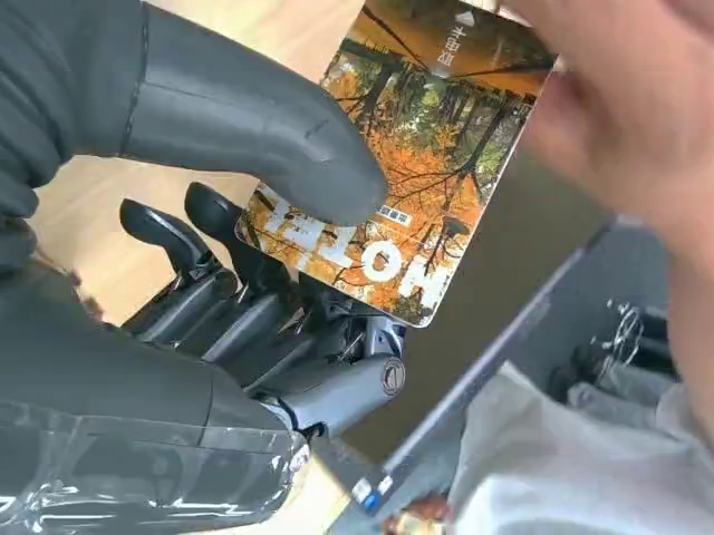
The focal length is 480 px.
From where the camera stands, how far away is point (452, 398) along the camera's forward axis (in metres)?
0.19

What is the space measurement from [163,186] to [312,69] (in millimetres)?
148

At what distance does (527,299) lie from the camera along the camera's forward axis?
213 millimetres

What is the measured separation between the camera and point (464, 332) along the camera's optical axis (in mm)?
224

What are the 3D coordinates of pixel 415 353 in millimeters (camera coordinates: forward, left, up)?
(238, -29, -43)

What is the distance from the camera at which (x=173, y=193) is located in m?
0.34

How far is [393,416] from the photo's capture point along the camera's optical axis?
204 mm

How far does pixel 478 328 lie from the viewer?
0.720 ft

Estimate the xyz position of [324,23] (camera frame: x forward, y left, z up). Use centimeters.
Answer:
(37.9, 2.6, 19.1)

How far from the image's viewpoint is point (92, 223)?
12.40 inches

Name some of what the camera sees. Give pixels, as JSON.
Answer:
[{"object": "card", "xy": [399, 168]}]

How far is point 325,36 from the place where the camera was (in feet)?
1.25

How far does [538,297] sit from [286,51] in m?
0.27
